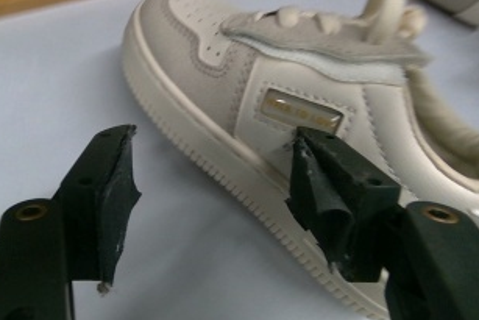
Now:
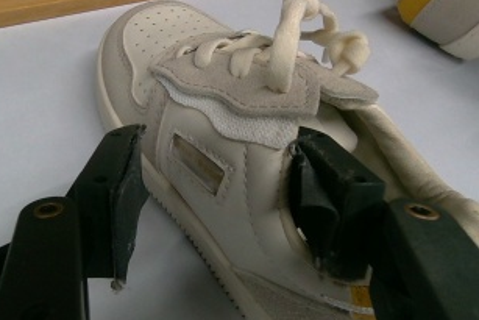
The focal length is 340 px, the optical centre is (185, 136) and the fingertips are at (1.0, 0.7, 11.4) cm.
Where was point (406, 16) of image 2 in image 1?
out of view
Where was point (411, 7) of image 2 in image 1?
out of view
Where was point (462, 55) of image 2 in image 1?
[476, 21]
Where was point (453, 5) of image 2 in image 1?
out of view
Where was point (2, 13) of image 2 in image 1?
out of view
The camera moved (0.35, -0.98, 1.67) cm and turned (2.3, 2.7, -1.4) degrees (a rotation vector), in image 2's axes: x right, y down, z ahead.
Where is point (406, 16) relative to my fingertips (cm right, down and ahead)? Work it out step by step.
Same point in image 1: out of view, so can't triangulate
Estimated depth ≈ 24.1 cm
Right of the camera ≈ 15.8 cm
Down from the camera ≈ -8.6 cm
From the fingertips = (right, down, depth) − fingertips = (15.8, -8.6, 24.1) − (1.0, 0.7, 11.4) = (14.8, -9.3, 12.7) cm
Between the fingers? no
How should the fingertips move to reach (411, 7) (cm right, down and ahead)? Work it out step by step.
Same point in image 1: out of view, so can't triangulate
Estimated depth ≈ 23.5 cm
Right of the camera ≈ 15.8 cm
Down from the camera ≈ -9.0 cm
From the fingertips = (right, down, depth) − fingertips = (15.8, -9.0, 23.5) − (1.0, 0.7, 11.4) = (14.8, -9.7, 12.1) cm
Between the fingers? no
